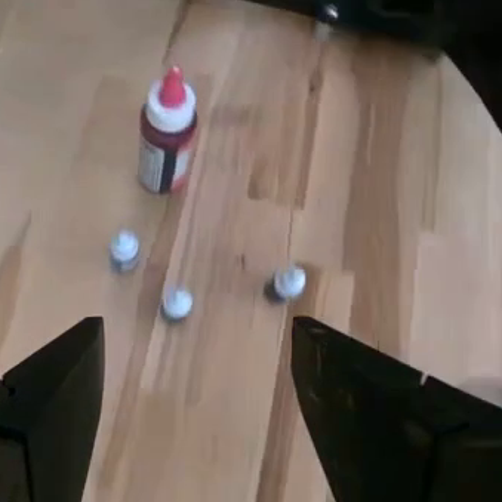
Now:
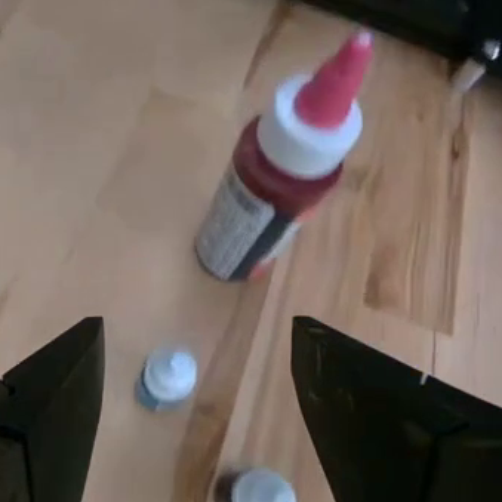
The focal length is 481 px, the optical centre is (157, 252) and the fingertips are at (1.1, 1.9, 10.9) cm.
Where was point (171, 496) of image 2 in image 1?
[136, 319]
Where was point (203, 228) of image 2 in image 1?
[139, 163]
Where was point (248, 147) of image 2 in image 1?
[143, 121]
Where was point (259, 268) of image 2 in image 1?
[174, 185]
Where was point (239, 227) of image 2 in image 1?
[151, 163]
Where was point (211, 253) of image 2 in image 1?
[145, 179]
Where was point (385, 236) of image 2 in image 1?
[261, 151]
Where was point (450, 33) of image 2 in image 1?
[306, 1]
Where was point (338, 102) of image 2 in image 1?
[177, 93]
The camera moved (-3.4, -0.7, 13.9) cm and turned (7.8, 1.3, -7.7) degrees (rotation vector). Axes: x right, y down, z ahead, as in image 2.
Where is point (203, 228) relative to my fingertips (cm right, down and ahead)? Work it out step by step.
In image 1: (139, 163)
Lens distortion: small
Without the rotation = (139, 163) rotated by (-7.8, -1.3, 7.7) degrees = (136, 227)
Parallax in x = 136 − 203 = -67 px
Pixels from centre = 136 − 157 = -21 px
Depth = (focal length × move right − pixels from centre × move ahead) ÷ parallax = (481 × (-3.4) − (-21) × 13.9) ÷ (-67) = (-1635.4 − (-291.9)) ÷ (-67) = -1343.5 ÷ (-67) = 20.1 cm
Right of the camera = (x − centre x) × depth ÷ focal length = (203 − 157) × 20.1 ÷ 481 = 1.9 cm
Down from the camera = (y − centre y) × depth ÷ focal length = (228 − 252) × 20.1 ÷ 481 = -1.0 cm
From the fingertips = (right, down, depth) − fingertips = (1.9, -1.0, 20.1) − (1.1, 1.9, 10.9) = (0.8, -2.9, 9.2) cm
Is that point where the fingertips would close? no
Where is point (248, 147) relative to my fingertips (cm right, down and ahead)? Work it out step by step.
In image 1: (143, 121)
Lens distortion: small
Without the rotation = (143, 121) rotated by (-7.8, -1.3, 7.7) degrees = (146, 188)
Parallax in x = 146 − 248 = -102 px
Pixels from centre = 146 − 157 = -11 px
Depth = (focal length × move right − pixels from centre × move ahead) ÷ parallax = (481 × (-3.4) − (-11) × 13.9) ÷ (-102) = (-1635.4 − (-152.9)) ÷ (-102) = -1482.5 ÷ (-102) = 14.5 cm
Right of the camera = (x − centre x) × depth ÷ focal length = (248 − 157) × 14.5 ÷ 481 = 2.7 cm
Down from the camera = (y − centre y) × depth ÷ focal length = (147 − 252) × 14.5 ÷ 481 = -3.2 cm
From the fingertips = (right, down, depth) − fingertips = (2.7, -3.2, 14.5) − (1.1, 1.9, 10.9) = (1.6, -5.1, 3.6) cm
Is that point where the fingertips would close? no
